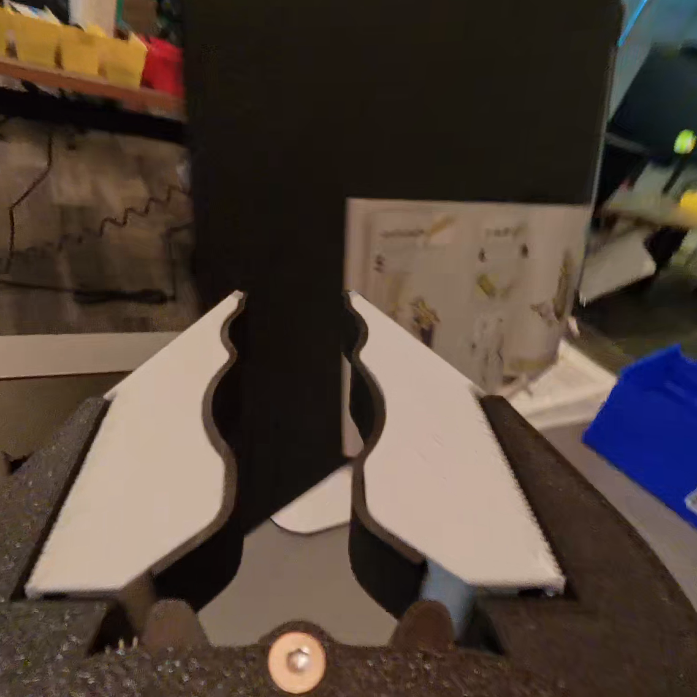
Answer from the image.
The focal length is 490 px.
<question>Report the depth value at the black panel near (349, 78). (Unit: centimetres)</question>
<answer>approx. 20.7 centimetres</answer>
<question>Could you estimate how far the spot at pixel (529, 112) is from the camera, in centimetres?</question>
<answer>approx. 32.1 centimetres</answer>
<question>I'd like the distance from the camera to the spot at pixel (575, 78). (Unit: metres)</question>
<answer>approx. 0.359 metres</answer>
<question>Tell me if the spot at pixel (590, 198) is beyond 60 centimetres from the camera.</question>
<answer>no</answer>
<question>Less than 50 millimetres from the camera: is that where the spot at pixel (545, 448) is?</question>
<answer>no</answer>
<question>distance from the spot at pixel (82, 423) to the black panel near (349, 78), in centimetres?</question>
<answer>approx. 18.3 centimetres</answer>
